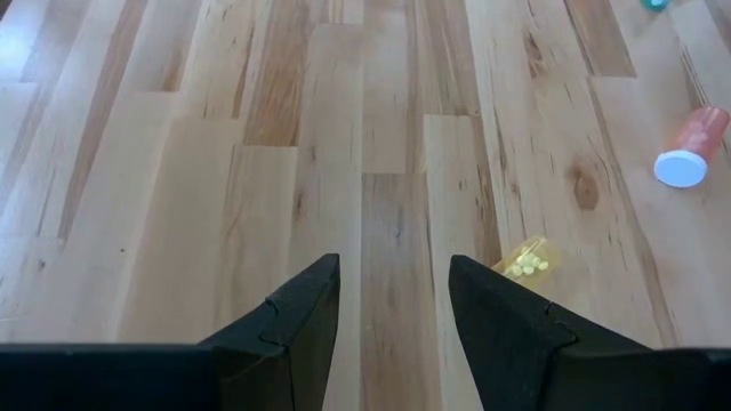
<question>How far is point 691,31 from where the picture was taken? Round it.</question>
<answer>about 31 centimetres</answer>
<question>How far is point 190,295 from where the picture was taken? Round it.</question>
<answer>about 21 centimetres</answer>
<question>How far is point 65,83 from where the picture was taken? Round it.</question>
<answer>about 26 centimetres</answer>
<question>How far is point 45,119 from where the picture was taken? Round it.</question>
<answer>about 25 centimetres</answer>
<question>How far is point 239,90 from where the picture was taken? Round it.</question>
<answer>about 27 centimetres</answer>
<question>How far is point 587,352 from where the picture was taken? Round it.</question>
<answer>about 6 centimetres</answer>
